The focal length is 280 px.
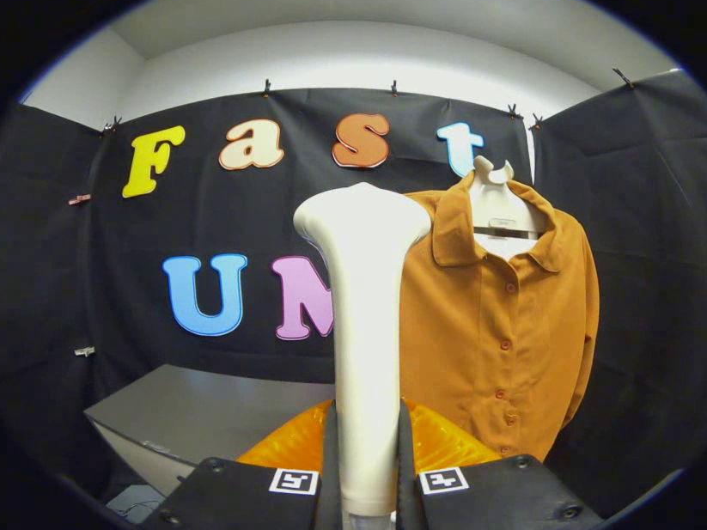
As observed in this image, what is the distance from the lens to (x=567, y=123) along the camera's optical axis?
29.89 inches

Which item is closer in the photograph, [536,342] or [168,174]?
[536,342]

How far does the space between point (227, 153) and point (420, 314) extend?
933 mm

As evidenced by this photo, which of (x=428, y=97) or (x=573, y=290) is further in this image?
(x=428, y=97)

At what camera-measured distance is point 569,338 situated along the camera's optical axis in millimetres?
363

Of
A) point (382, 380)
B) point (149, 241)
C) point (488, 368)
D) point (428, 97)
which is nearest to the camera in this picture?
point (382, 380)

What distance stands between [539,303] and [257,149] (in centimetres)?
98.9

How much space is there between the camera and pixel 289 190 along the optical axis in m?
0.91

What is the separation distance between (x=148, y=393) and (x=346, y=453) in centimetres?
61.0

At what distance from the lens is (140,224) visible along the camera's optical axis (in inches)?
33.62

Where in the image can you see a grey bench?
(192,415)

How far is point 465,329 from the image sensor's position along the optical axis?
36.8 centimetres

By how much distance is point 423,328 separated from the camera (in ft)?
1.22

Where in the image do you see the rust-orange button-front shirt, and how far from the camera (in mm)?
[501, 320], 363 mm

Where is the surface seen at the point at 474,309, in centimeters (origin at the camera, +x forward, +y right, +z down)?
(37.0, 17.2, 7.2)

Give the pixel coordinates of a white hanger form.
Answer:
(497, 208)

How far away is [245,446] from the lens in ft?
1.10

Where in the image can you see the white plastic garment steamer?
[364,329]

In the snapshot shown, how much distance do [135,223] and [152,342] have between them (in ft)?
1.75

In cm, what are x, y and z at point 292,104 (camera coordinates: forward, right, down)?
(90.0, -24.3, -71.2)

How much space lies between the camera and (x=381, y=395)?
0.368 ft
